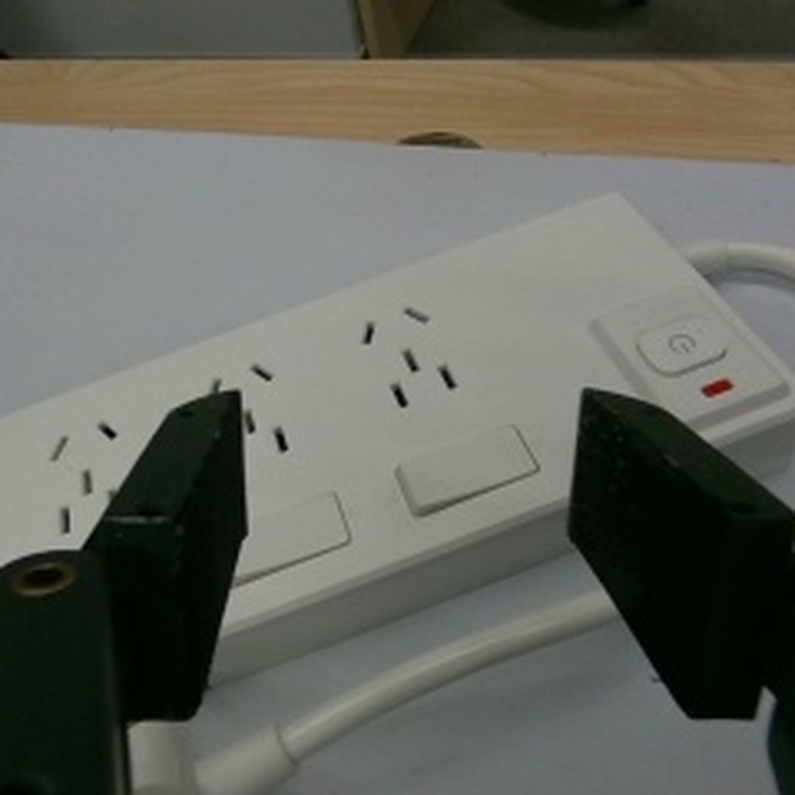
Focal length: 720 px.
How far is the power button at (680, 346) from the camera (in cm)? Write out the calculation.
Actual span: about 1.9 cm
Opposite edges: (646, 358), (721, 333)
Span in the image = sqrt((721 - 646)^2 + (358 - 333)^2) = 79 px
Depth = focal length * actual span / span in the image = 720 * 1.9 / 79 = 17.3 cm
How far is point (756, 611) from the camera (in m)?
0.073
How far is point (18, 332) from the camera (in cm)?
26.3
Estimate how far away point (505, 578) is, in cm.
17.0
